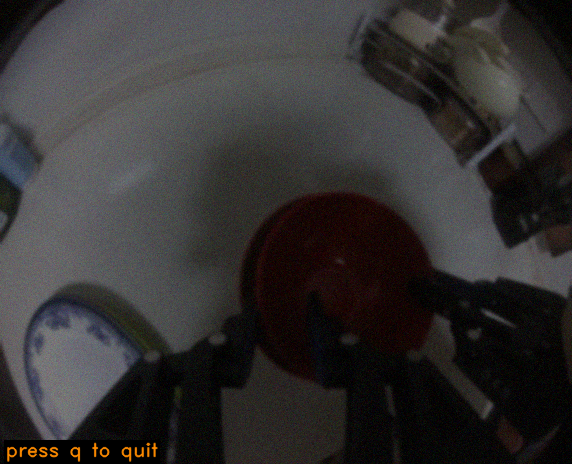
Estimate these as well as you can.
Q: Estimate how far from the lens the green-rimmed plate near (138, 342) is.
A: about 127 mm
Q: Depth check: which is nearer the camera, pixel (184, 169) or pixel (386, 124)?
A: pixel (184, 169)
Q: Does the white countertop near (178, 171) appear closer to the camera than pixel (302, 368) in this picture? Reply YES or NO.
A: NO
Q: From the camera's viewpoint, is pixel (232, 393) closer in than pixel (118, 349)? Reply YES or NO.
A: NO
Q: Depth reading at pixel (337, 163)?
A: about 242 mm
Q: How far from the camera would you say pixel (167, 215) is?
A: about 185 mm
